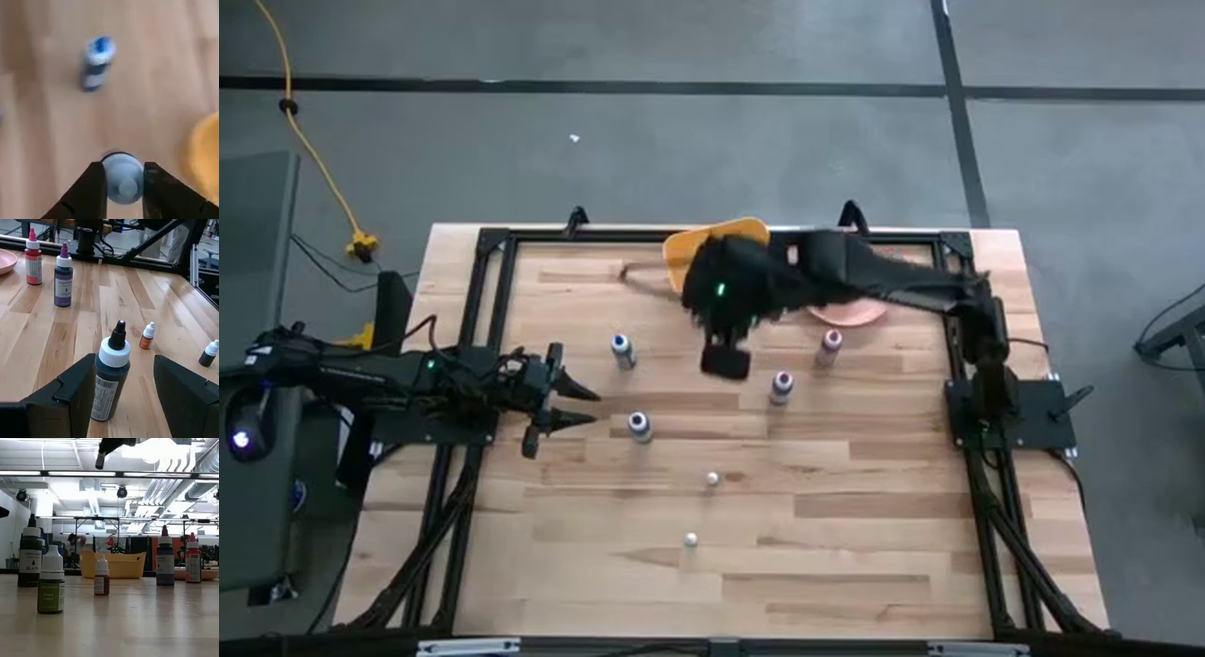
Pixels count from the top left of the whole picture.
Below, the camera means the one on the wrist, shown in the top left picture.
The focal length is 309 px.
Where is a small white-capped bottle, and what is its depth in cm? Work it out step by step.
Location: (119, 178)
Opposite edges: (122, 152), (122, 204)
Size in the image = 204 − 152 = 52 px
Real size ≈ 1.9 cm
Distance = focal length × real size / size in the image = 309 × 1.9 / 52 = 11.3 cm
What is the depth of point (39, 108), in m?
0.404
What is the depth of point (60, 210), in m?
0.070
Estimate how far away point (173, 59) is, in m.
0.450
